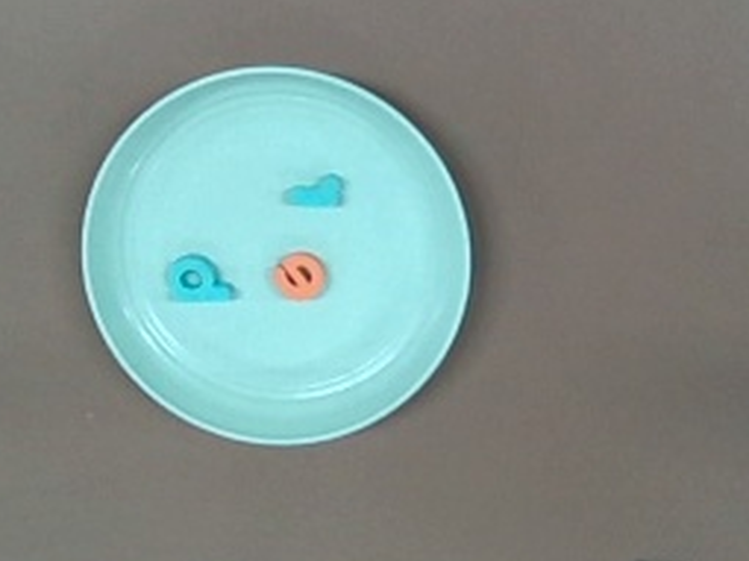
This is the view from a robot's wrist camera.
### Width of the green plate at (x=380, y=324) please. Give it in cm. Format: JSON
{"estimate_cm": 20}

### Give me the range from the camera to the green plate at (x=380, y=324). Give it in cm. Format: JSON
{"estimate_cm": 60}

